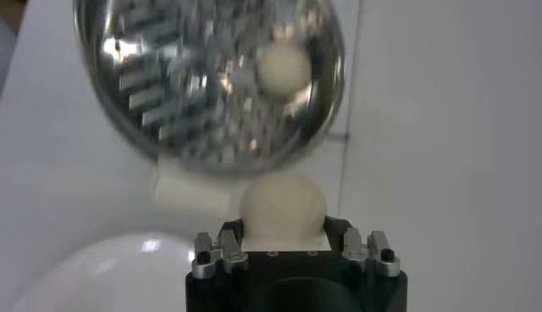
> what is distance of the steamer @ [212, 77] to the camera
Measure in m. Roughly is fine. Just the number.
0.35
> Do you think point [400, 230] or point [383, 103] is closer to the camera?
point [400, 230]
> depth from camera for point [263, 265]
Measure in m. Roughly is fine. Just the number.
0.15
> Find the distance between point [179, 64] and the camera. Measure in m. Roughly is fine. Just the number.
0.34
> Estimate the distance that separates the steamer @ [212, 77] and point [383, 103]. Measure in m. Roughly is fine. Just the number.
0.37
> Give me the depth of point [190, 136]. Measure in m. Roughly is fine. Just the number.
0.34
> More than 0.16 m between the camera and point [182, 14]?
yes
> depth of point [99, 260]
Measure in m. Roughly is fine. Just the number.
0.40
